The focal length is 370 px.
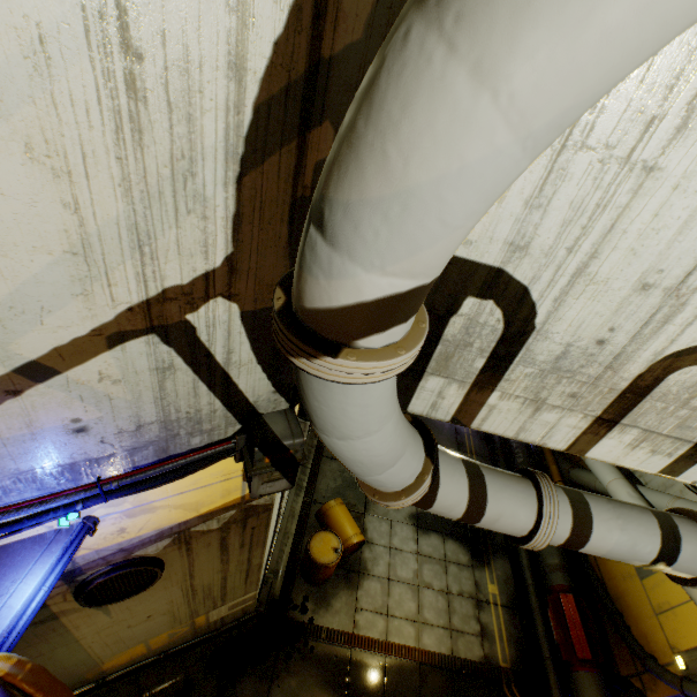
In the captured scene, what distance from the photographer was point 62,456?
260 cm

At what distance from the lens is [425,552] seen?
9.57 metres

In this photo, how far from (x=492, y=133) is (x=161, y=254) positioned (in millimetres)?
1794

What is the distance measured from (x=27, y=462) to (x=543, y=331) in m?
3.61

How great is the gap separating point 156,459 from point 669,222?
12.6 feet

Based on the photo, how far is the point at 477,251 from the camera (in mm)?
2242

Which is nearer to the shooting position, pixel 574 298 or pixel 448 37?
pixel 448 37

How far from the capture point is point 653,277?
7.20ft

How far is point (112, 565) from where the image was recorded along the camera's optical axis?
3.75 m

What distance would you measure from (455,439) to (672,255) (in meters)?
11.6

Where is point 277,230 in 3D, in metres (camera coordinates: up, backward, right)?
(0.71, -2.25, -0.43)

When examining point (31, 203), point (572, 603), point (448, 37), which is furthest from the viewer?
point (572, 603)

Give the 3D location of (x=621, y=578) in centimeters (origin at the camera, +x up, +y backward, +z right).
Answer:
(-546, -859, 646)

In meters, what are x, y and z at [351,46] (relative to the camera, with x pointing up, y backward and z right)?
(1.41, -1.75, 0.02)

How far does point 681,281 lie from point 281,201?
7.90 ft

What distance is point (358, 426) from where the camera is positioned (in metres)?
1.75

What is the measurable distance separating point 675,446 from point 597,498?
737 mm

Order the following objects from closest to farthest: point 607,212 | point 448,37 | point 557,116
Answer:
point 448,37
point 557,116
point 607,212

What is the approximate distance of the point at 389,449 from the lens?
2059mm

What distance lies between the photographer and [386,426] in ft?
6.23

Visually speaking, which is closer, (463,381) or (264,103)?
(264,103)

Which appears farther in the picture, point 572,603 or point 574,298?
point 572,603

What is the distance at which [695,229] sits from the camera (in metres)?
2.02
